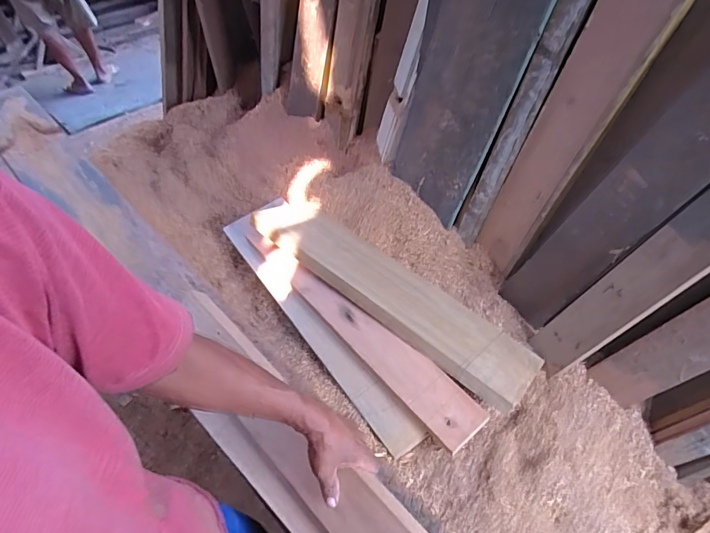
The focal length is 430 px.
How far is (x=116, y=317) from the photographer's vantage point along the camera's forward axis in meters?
0.352

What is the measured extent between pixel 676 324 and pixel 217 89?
1.803 metres

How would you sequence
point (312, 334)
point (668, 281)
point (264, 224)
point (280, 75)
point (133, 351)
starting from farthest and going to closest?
1. point (280, 75)
2. point (264, 224)
3. point (312, 334)
4. point (668, 281)
5. point (133, 351)

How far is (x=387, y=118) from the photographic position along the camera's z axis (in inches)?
53.62

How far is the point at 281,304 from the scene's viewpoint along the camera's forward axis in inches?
43.43

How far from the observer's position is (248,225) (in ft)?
3.962

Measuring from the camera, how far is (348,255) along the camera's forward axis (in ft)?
3.698

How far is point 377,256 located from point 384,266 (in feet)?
0.181

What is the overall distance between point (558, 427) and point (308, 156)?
1080mm

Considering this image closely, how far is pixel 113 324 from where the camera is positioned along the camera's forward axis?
351mm

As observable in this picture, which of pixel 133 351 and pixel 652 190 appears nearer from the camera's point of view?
pixel 133 351

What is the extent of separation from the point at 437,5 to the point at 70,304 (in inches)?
42.33

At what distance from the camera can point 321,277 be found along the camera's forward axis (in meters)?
1.066

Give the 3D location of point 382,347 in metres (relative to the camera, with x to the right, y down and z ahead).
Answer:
(0.063, 0.180, 0.937)

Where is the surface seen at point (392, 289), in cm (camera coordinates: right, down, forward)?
(9.4, 5.8, 102.9)

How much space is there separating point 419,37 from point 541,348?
0.863 m

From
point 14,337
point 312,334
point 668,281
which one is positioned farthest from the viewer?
point 312,334

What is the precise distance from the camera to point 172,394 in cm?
48.1

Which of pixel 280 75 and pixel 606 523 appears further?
pixel 280 75

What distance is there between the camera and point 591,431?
842 millimetres

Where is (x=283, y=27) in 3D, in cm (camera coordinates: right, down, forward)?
(-21.4, -73.8, 143.5)

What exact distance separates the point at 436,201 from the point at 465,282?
9.44 inches
